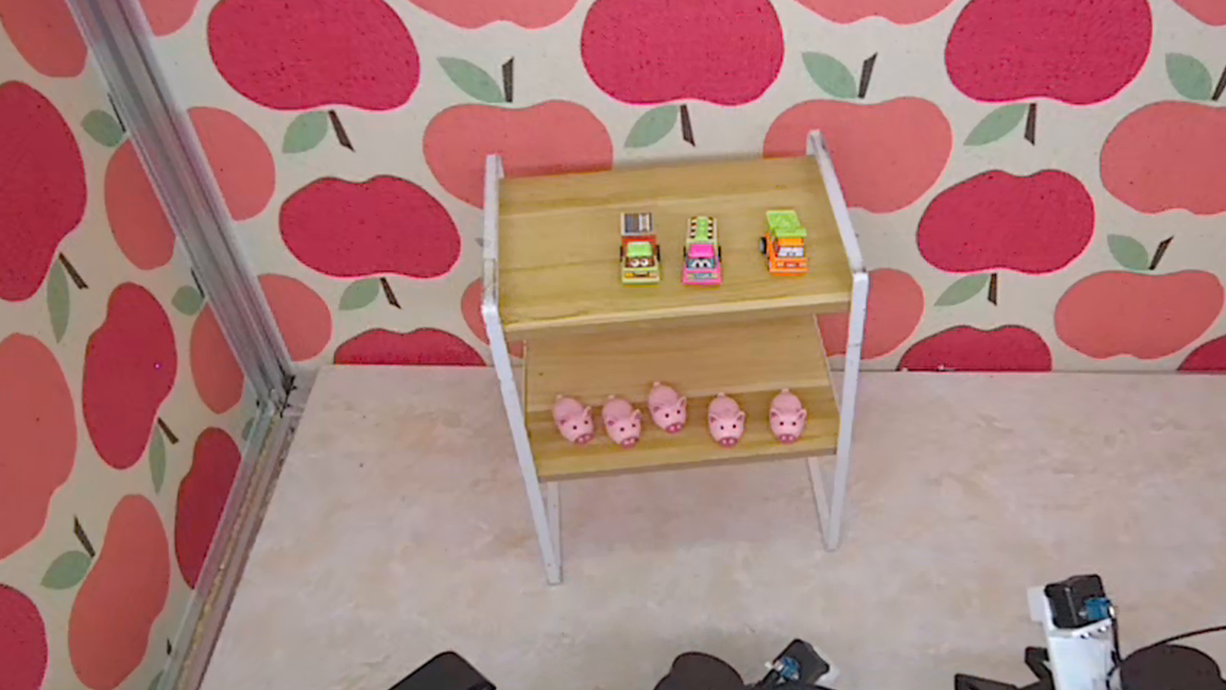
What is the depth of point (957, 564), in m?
1.08
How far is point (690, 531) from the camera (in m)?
1.10
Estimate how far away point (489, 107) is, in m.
1.02
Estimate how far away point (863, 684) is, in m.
0.99
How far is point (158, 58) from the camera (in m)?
0.97
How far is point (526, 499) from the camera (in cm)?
94.9
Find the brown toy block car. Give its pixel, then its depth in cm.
(641, 253), 82.1 cm
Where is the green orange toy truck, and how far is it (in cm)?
(784, 246), 83.2 cm
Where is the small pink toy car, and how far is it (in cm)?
(703, 268), 82.4 cm
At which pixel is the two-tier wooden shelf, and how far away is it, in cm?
(646, 324), 81.6 cm
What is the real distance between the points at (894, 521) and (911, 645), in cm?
14.7
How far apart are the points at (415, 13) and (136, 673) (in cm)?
66.1
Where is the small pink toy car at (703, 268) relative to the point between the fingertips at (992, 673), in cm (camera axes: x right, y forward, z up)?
-22.6, -0.4, 31.6
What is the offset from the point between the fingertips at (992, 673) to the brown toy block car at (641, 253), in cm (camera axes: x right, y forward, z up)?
-27.4, -0.6, 32.7
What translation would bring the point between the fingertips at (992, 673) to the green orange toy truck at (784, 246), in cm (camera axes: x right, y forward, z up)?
-16.3, 0.4, 33.4
